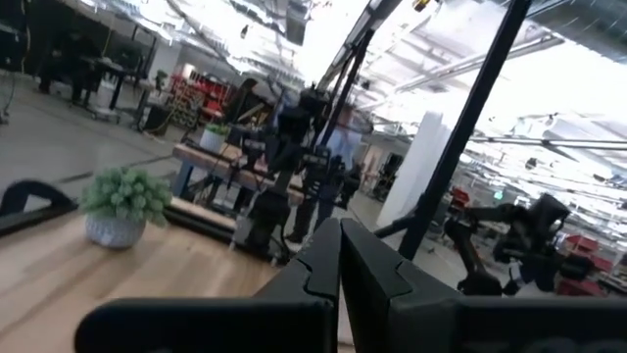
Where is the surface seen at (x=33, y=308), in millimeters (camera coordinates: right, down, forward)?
(-334, 152, 371)

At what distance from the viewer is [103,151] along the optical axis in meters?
3.773

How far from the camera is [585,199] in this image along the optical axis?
4.594 m

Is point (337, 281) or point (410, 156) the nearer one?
point (337, 281)

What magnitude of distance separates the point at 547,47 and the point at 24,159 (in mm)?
5155

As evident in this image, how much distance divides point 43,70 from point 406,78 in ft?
17.418

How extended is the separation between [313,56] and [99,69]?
326.0 cm

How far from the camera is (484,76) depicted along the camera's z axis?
0.733 metres

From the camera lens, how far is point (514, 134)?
477.6 centimetres

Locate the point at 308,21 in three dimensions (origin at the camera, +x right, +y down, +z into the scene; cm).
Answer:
(-11.4, -225.2, 447.8)

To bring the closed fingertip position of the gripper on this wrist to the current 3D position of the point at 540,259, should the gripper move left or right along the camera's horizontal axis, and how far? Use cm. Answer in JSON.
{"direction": "right", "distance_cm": 48.0}

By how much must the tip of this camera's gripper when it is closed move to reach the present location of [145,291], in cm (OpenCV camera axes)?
(-27.1, 15.1, 37.1)

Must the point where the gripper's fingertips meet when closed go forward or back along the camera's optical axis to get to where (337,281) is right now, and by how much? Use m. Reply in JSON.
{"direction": "back", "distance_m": 0.046}

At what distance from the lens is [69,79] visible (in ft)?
15.096

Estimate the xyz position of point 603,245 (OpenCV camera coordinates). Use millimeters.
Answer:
(3739, 851, 4077)

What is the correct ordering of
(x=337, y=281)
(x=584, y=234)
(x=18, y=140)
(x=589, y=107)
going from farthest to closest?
(x=584, y=234), (x=589, y=107), (x=18, y=140), (x=337, y=281)

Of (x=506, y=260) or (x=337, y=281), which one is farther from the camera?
(x=506, y=260)

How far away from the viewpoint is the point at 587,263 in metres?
0.675

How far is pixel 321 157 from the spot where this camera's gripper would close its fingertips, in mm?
539

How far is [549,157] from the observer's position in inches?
184.81

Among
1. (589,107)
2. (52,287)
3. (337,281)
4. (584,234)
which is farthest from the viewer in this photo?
(584,234)

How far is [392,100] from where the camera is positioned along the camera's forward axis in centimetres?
511.4

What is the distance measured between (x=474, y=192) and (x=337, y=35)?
318.7 centimetres

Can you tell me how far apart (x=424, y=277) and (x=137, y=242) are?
65.8cm

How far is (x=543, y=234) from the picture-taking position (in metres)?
0.716

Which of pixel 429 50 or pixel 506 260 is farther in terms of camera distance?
pixel 429 50

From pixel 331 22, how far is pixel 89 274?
452.1cm
